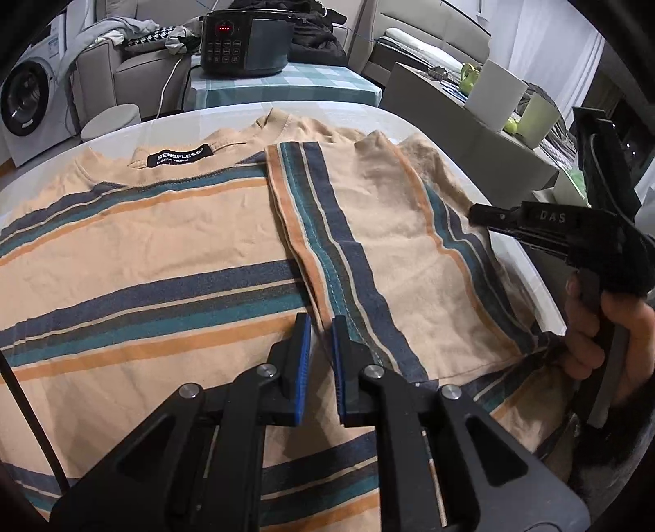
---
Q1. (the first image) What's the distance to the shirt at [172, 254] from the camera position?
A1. About 12.8 centimeters

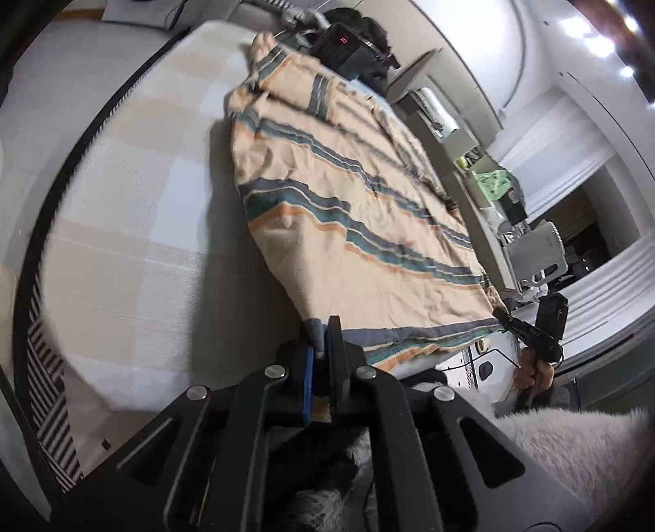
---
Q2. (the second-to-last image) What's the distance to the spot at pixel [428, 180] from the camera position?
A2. About 21.7 centimeters

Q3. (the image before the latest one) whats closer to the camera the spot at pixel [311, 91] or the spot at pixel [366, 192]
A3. The spot at pixel [366, 192]

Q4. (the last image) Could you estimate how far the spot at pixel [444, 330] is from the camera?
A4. About 30.1 centimeters

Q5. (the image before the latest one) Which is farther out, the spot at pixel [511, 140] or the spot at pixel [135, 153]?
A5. The spot at pixel [511, 140]

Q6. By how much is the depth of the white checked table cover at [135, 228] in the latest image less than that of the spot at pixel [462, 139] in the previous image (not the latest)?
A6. 29.0 centimeters

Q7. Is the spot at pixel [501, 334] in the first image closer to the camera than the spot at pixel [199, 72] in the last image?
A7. Yes

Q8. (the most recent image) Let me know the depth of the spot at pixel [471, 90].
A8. About 245.8 centimeters

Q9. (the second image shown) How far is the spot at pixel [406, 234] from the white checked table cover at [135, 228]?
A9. About 32.6 centimeters

